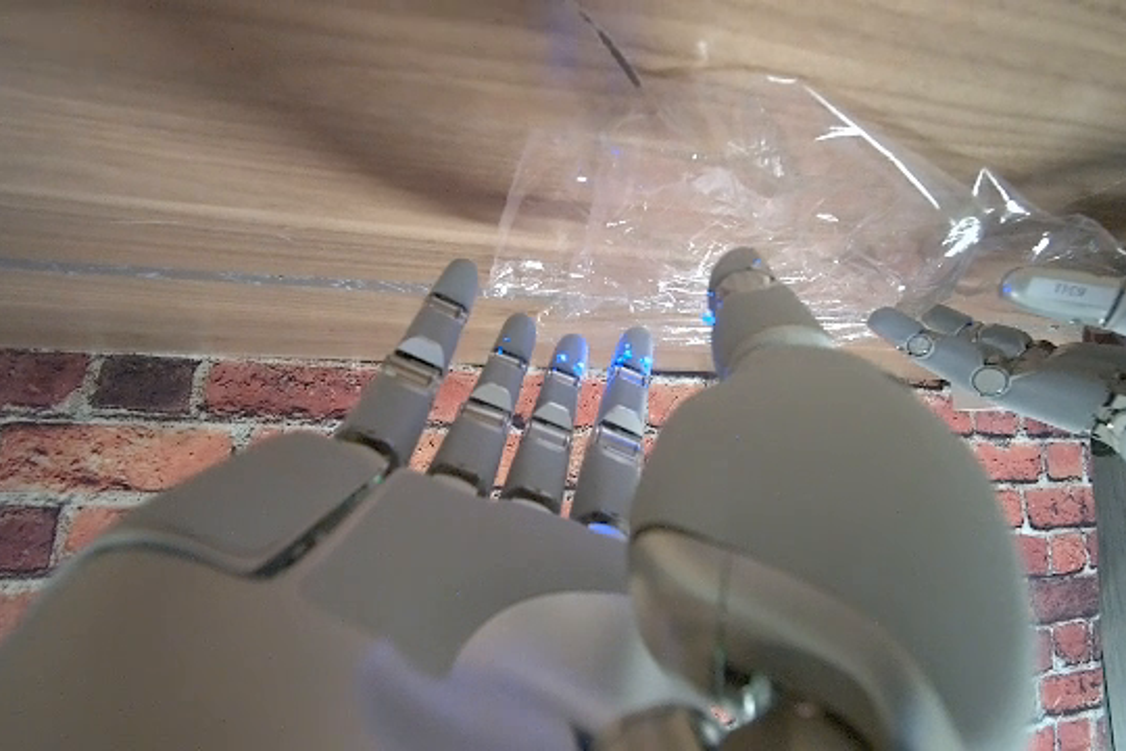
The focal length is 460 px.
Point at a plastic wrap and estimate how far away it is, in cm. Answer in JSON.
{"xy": [730, 163], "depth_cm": 15.6}
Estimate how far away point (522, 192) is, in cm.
18.6
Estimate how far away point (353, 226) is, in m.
0.211
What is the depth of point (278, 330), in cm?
39.0
